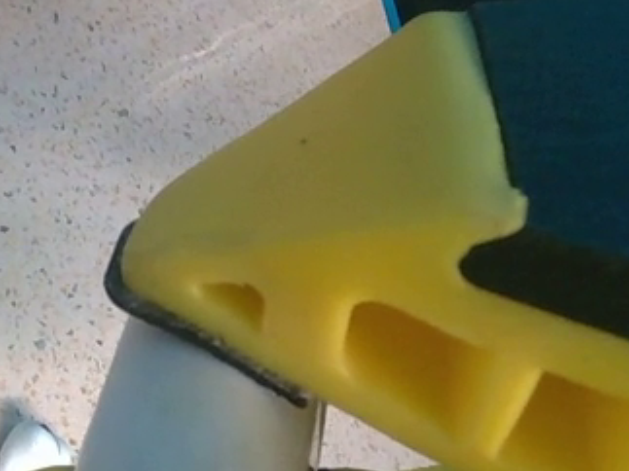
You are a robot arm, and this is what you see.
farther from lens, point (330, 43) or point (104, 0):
point (330, 43)
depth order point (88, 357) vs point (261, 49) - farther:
point (261, 49)
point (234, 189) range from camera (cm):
6.8
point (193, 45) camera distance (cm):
37.9
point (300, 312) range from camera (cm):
6.2
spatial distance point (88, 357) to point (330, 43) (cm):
36.3
